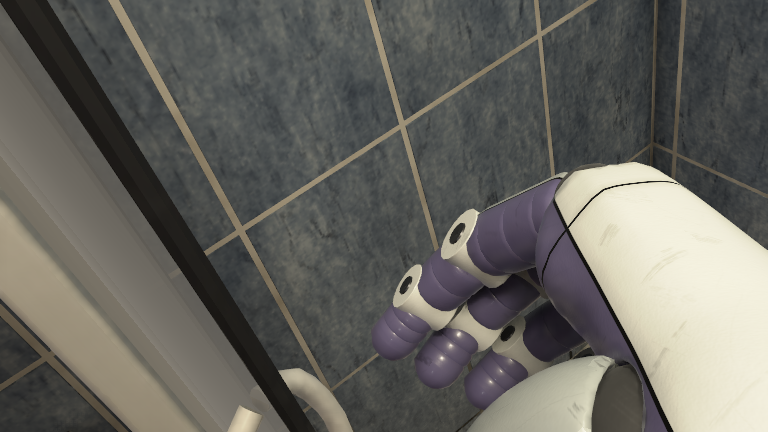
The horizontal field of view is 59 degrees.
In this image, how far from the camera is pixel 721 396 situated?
78mm

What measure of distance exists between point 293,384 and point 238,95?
0.392 meters

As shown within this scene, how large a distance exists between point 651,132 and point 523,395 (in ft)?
3.838

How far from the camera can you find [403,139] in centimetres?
84.2

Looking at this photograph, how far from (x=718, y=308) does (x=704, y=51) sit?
3.363 ft

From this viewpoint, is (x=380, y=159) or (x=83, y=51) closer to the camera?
(x=83, y=51)

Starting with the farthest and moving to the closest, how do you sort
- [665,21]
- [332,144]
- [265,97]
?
[665,21] > [332,144] > [265,97]

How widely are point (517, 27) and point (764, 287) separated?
32.30 inches

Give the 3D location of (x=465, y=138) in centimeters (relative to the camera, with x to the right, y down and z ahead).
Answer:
(10.8, -10.2, 90.5)

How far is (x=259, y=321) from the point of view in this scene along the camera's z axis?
84.2cm

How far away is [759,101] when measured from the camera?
3.157 ft

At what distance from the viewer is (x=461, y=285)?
7.18 inches

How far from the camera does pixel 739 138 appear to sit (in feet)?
3.374

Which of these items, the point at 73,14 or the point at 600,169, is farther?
the point at 73,14

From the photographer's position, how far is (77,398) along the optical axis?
738 millimetres

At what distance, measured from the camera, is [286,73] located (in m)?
0.702

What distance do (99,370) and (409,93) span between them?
0.541 m

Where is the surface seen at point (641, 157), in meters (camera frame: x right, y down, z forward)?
(0.448, -0.102, 1.192)

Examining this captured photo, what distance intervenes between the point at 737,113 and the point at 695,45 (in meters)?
0.118

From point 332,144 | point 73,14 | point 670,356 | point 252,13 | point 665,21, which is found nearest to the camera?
point 670,356

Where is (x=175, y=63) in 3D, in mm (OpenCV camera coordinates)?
(-191, -140, 629)

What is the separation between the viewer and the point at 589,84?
3.306 ft

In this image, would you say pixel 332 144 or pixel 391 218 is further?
pixel 391 218
